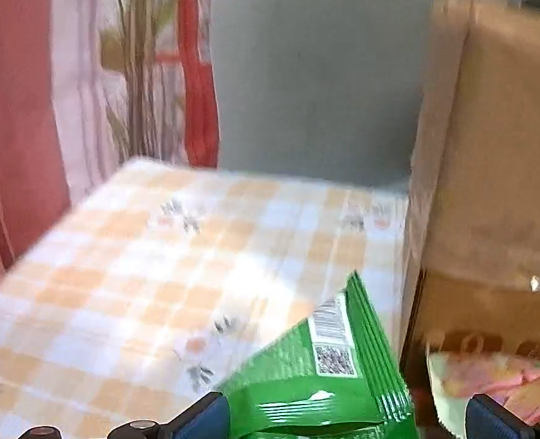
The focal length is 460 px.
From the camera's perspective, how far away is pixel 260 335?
31.0 centimetres

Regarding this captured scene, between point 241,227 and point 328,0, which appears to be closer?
point 241,227

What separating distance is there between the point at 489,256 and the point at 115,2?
52.7cm

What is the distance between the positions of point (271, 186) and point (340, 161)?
99.0 cm

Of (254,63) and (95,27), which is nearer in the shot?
(95,27)

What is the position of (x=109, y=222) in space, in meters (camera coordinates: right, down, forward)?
(-0.164, -0.001, 0.450)

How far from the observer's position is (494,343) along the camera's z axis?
0.759 ft

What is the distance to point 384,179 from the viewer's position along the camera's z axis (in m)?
1.620

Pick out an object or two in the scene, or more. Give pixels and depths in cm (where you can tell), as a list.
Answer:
- green snack bag (319, 380)
- plant (135, 11): 56.2 cm

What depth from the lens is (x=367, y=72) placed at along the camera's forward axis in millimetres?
1372

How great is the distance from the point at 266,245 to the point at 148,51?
380 millimetres

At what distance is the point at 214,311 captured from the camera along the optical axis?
333 mm

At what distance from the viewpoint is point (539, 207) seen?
18.8 centimetres

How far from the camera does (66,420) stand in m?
0.245

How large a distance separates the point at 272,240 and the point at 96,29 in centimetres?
34.4

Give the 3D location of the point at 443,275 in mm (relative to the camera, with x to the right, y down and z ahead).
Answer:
(88, 28, 221)

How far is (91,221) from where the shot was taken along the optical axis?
0.456m

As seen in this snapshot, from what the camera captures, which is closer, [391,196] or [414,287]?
[414,287]
